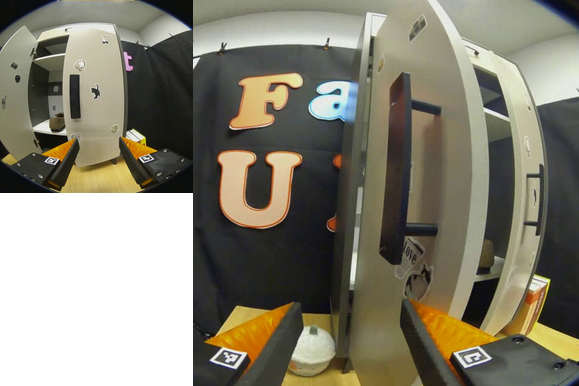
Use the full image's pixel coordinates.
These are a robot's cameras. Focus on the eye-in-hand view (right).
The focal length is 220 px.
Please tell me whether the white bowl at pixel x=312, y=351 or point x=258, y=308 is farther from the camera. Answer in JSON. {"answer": "point x=258, y=308"}
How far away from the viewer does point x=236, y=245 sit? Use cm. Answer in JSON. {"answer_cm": 67.2}
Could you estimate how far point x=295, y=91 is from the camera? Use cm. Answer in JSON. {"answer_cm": 76.1}
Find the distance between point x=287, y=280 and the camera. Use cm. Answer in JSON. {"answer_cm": 73.6}
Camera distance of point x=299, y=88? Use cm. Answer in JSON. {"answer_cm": 76.8}
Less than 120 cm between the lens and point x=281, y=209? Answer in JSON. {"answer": true}
